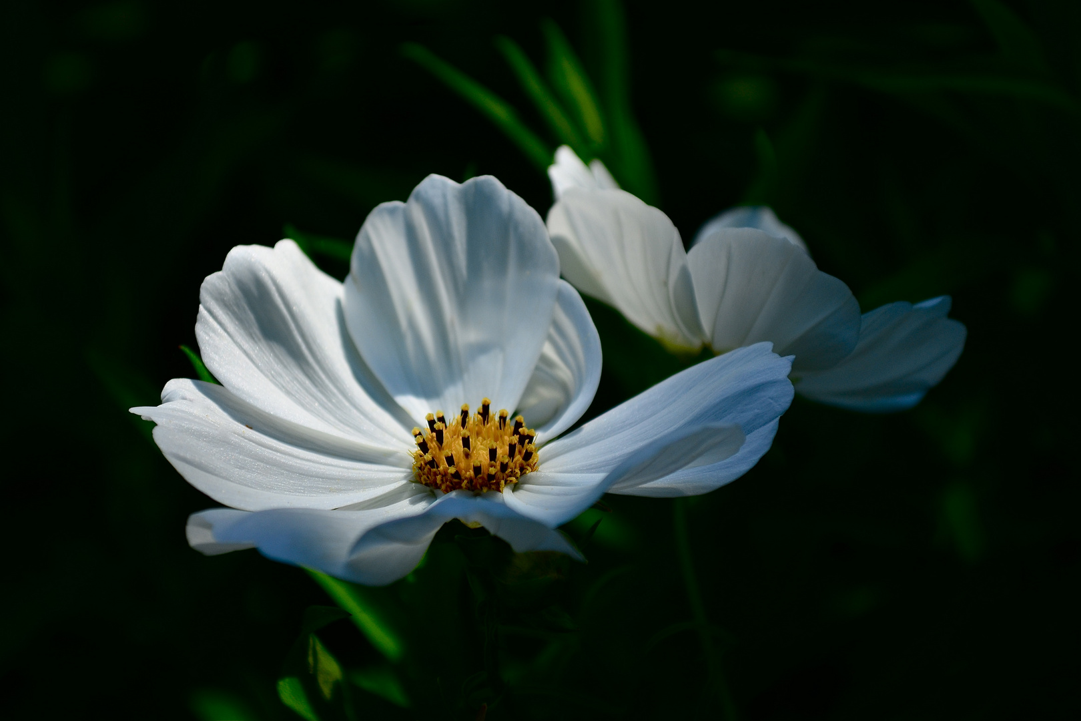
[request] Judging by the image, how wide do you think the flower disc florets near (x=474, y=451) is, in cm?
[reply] 1.4
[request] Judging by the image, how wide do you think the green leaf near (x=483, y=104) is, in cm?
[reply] 0.3
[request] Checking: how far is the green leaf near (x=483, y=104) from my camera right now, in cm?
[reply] 19.1
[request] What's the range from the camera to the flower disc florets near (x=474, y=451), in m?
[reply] 0.150
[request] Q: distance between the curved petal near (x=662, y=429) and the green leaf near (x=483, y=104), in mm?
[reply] 73
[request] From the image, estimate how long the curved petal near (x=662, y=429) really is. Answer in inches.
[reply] 1.2
